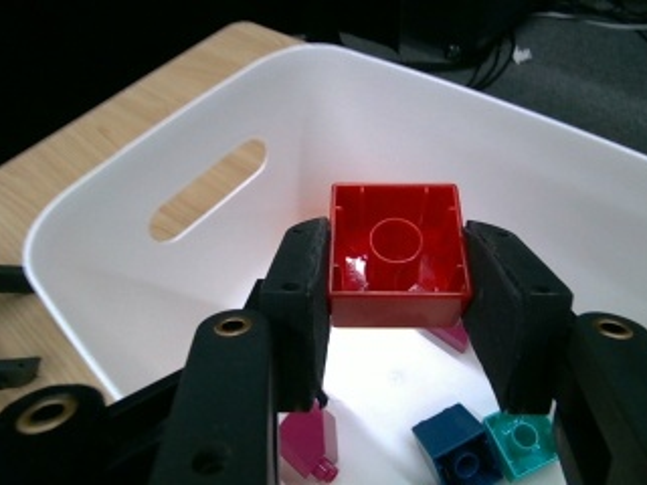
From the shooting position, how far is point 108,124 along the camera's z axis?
48.9cm

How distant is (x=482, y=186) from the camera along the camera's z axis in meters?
0.23

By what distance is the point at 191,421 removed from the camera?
53 mm

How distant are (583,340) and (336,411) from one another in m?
0.22

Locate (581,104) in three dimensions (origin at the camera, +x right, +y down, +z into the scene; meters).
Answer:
(0.831, -0.447, 1.343)

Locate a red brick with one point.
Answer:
(397, 251)

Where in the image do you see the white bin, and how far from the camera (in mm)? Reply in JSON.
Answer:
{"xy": [124, 172], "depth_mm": 214}

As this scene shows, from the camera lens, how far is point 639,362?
0.191 feet

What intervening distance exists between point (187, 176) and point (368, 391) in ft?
0.53

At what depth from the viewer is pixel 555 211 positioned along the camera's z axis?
0.20 metres

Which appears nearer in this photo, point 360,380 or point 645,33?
point 360,380

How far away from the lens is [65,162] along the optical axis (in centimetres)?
46.1

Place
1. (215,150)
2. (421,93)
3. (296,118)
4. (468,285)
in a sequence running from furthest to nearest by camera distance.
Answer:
1. (296,118)
2. (215,150)
3. (421,93)
4. (468,285)

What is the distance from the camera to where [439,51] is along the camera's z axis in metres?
1.57

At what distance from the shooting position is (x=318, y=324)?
0.269ft

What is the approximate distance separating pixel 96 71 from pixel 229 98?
83.2 centimetres

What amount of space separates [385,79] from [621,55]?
5.557 feet

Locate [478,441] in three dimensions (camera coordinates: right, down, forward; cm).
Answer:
(8.2, 10.5, 22.5)

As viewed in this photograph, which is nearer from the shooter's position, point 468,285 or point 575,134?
point 468,285
